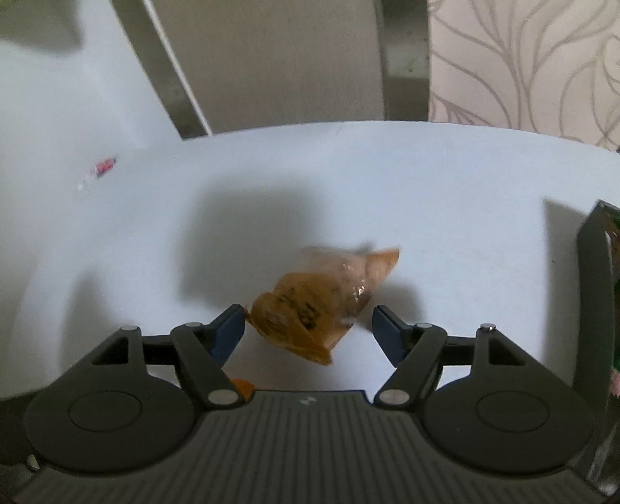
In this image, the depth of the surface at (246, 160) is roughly 27.5 centimeters.
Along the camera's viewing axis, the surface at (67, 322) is 21.5 centimeters out.
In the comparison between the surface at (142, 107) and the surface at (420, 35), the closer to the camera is the surface at (420, 35).
